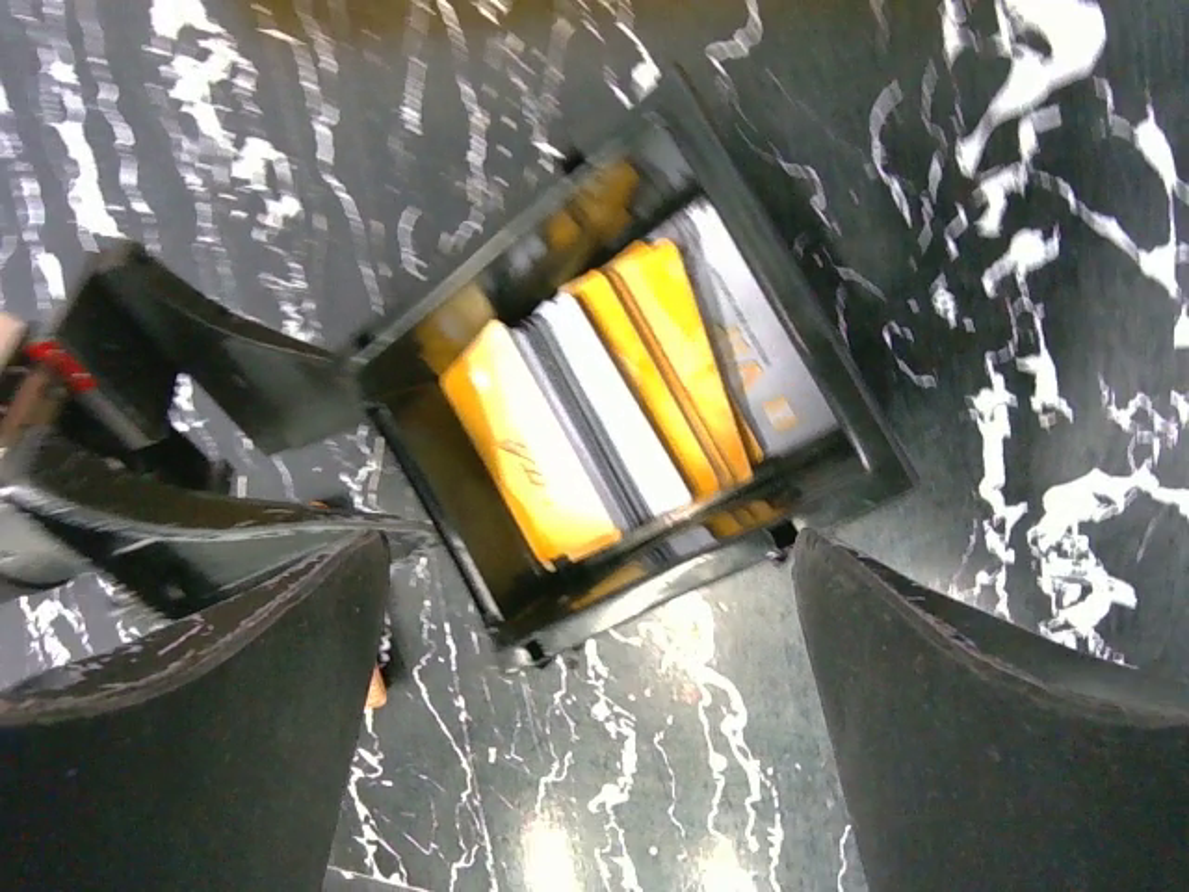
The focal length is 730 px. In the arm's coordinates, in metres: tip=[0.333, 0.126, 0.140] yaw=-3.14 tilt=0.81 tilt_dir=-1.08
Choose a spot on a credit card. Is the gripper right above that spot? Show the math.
Credit card: pixel (502, 407)
Going straight down, the gripper lands at: (742, 457)
Gap right in the image ≈ -0.090 m
Gap up in the image ≈ 0.014 m
Image right, in the arm's axes = (cos(yaw), sin(yaw)) = (cos(-3.14), sin(-3.14)) = (-1.000, -0.002)
Image up, in the arm's axes = (-sin(yaw), cos(yaw)) = (0.002, -1.000)
Move = gap right × image right + gap up × image up = -0.090 × (-1.000, -0.002) + 0.014 × (0.002, -1.000) = (0.090, -0.014) m
Goal = tip + move = (0.333, 0.126) + (0.090, -0.014) = (0.423, 0.112) m
Length of the move = √(0.090² + (-0.014)²) = 0.091 m
Lined up (within 0.02 m)? 0.091 ≥ 0.02, so no
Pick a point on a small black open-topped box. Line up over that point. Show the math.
Small black open-topped box: pixel (666, 153)
Going straight down, the gripper lands at: (742, 457)
Gap right in the image ≈ -0.012 m
Gap up in the image ≈ 0.091 m
Image right, in the arm's axes = (cos(yaw), sin(yaw)) = (cos(-3.14), sin(-3.14)) = (-1.000, -0.002)
Image up, in the arm's axes = (-sin(yaw), cos(yaw)) = (0.002, -1.000)
Move = gap right × image right + gap up × image up = -0.012 × (-1.000, -0.002) + 0.091 × (0.002, -1.000) = (0.012, -0.091) m
Goal = tip + move = (0.333, 0.126) + (0.012, -0.091) = (0.345, 0.035) m
Length of the move = √(0.012² + (-0.091)²) = 0.092 m
Lined up before the move (within 0.02 m)? 0.092 ≥ 0.02, so no
